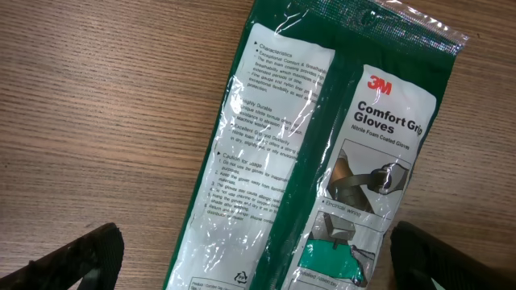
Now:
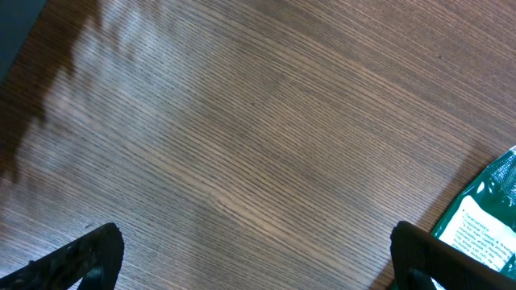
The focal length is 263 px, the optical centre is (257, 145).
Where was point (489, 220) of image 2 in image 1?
[290, 45]
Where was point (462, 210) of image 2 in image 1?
[255, 45]
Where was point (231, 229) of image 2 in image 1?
[0, 159]
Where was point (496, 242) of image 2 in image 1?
[302, 66]
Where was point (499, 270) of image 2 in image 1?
[314, 96]
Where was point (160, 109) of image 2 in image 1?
out of view
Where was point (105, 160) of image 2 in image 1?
out of view
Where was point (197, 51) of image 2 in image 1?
out of view
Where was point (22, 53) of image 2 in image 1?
out of view
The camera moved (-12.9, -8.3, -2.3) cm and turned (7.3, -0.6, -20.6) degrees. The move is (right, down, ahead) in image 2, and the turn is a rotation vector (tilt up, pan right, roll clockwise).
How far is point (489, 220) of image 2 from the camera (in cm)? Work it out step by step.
In image 1: (290, 45)
Lens distortion: small
Corrected for the turn = (290, 45) rotated by (-7.3, 0.6, 20.6) degrees = (318, 99)
Disparity in x = 318 - 489 = -171 px
Pixels from centre = 318 - 257 = 61 px
Depth = (focal length * move right - pixels from centre * move ahead) / disparity = (263 * (-12.9) - 61 * (-2.3)) / (-171) = (-3392.7 - (-140.3)) / (-171) = -3252.4 / (-171) = 19.0 cm
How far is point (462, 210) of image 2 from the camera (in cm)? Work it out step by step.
In image 1: (255, 45)
Lens distortion: small
Corrected for the turn = (255, 45) rotated by (-7.3, 0.6, 20.6) degrees = (286, 87)
Disparity in x = 286 - 462 = -176 px
Pixels from centre = 286 - 257 = 29 px
Depth = (focal length * move right - pixels from centre * move ahead) / disparity = (263 * (-12.9) - 29 * (-2.3)) / (-176) = (-3392.7 - (-66.7)) / (-176) = -3326 / (-176) = 18.9 cm
